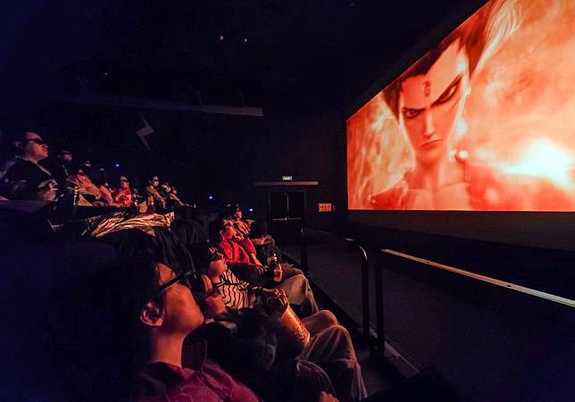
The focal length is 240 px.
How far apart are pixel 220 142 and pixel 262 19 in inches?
119

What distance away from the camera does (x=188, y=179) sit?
18.1 ft

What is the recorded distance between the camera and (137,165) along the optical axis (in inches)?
193

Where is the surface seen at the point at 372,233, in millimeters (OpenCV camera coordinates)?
(1669, 638, 4734)

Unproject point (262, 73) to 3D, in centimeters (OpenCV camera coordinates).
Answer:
(-47, -234, 446)

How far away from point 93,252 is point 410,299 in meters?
2.68

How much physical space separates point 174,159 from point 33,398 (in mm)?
5366

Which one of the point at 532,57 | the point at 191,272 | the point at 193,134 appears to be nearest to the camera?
the point at 191,272

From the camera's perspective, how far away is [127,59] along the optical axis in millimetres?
3627

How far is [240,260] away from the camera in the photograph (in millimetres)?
2346

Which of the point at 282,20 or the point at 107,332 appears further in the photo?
the point at 282,20

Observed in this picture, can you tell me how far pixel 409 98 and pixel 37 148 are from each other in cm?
415

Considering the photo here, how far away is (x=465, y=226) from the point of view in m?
2.81

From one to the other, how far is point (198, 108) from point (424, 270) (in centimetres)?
465

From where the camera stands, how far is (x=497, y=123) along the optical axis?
230 cm

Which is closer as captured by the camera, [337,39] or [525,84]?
[525,84]

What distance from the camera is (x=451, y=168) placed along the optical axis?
2.81 m

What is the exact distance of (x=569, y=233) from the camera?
1925 mm

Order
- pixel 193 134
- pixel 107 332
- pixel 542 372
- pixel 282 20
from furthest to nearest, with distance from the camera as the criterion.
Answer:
1. pixel 193 134
2. pixel 282 20
3. pixel 542 372
4. pixel 107 332

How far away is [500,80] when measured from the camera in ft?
7.41

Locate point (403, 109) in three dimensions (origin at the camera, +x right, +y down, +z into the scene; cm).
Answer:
(175, -139, 367)

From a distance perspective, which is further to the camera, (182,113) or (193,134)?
(193,134)

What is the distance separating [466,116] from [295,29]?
99.7 inches
